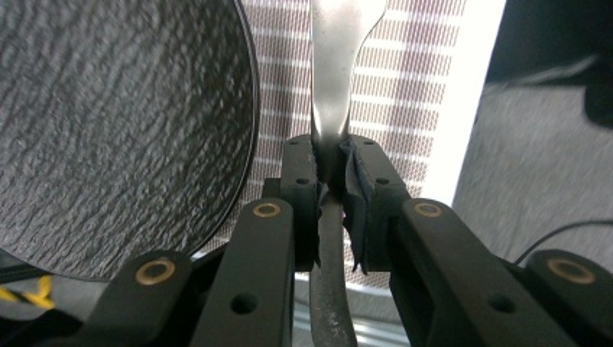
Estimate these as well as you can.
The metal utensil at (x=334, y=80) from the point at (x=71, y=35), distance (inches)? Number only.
6.0
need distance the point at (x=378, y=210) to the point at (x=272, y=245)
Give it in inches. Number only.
1.2
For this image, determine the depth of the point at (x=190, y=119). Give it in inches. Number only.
6.4
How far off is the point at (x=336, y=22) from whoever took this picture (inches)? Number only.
3.7
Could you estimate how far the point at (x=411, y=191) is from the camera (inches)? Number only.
6.6
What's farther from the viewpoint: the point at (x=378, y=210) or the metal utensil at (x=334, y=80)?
metal utensil at (x=334, y=80)
